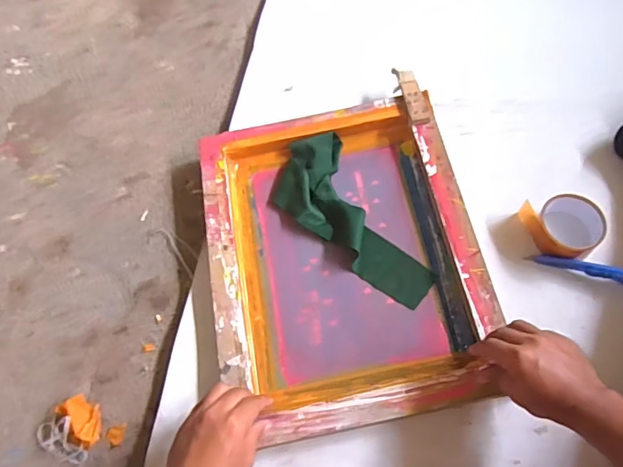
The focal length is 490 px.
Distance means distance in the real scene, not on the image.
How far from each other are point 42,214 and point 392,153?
56.1 centimetres

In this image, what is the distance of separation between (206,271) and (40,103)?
17.94 inches

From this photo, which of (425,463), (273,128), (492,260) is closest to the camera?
(425,463)

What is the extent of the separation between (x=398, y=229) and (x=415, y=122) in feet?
0.571

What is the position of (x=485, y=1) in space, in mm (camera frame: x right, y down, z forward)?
(294, -392, 816)

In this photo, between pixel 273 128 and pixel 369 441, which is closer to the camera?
pixel 369 441

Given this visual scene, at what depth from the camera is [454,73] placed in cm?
80.6

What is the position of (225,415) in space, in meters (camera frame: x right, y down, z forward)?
(-0.090, 0.192, 0.521)

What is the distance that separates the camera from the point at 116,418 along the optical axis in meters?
0.667

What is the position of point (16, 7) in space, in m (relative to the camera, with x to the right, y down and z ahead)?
(-0.585, -0.450, 1.019)

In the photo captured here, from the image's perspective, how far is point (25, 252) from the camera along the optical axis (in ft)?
2.546

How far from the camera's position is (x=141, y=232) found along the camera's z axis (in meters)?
0.779

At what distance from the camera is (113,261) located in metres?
0.764

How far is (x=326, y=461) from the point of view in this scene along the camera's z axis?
0.595m

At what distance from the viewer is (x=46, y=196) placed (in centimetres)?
81.9

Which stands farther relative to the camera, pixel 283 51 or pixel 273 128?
pixel 283 51

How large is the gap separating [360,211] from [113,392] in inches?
16.72

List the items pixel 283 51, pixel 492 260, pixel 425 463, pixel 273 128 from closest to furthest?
pixel 425 463 → pixel 492 260 → pixel 273 128 → pixel 283 51

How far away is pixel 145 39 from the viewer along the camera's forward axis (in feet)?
3.025

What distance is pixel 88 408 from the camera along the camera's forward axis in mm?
655

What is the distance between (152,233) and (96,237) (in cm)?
8.6

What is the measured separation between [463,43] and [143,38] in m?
0.576

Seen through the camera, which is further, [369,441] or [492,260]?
[492,260]
